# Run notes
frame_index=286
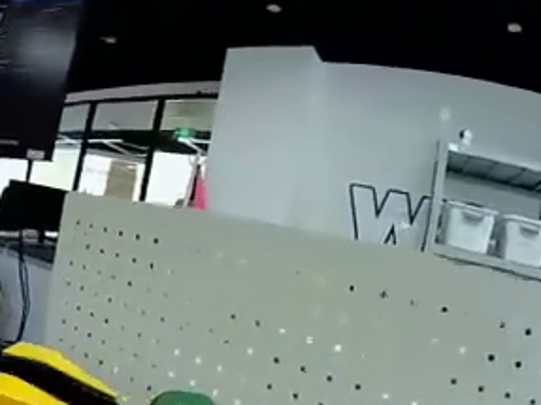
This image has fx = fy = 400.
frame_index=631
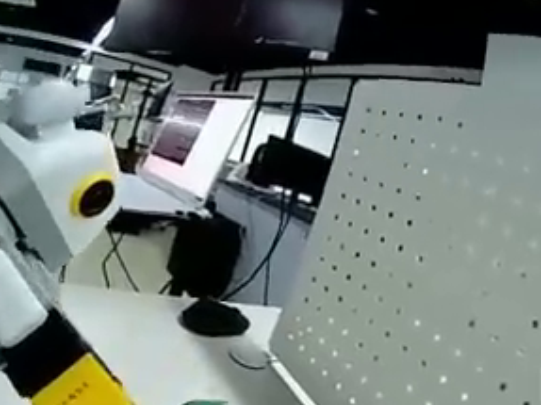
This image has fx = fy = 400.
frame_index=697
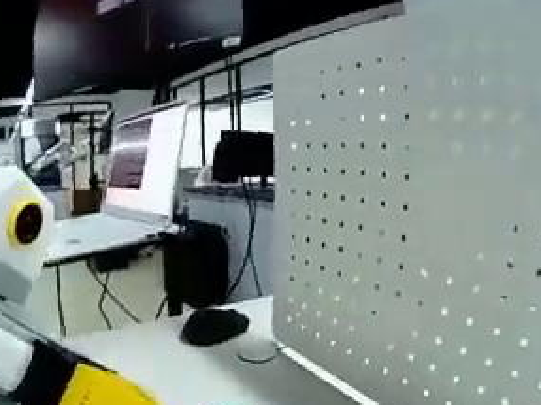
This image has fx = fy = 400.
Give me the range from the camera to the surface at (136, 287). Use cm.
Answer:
306 cm.
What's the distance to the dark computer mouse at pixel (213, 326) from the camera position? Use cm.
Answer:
I'd estimate 53 cm.
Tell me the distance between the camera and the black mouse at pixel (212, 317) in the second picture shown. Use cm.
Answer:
That's 54 cm.
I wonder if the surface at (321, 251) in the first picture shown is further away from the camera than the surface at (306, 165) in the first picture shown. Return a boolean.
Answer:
False
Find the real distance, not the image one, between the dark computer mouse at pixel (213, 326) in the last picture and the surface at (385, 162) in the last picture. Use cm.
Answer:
I get 33 cm.
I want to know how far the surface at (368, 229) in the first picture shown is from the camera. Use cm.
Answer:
About 273 cm from the camera.
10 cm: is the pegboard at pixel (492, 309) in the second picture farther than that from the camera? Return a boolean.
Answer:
True
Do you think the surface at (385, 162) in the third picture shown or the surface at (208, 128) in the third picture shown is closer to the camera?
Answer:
The surface at (385, 162) in the third picture shown is closer.
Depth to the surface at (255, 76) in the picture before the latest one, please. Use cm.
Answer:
603 cm.
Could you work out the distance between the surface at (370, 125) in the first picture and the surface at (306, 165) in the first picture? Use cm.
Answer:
57 cm or so.
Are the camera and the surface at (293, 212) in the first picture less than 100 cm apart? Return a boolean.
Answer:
False
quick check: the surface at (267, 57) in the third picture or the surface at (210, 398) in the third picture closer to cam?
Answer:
It looks like the surface at (210, 398) in the third picture is nearer.
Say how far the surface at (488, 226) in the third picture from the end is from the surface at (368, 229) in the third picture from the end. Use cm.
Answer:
Best guess: 95 cm.
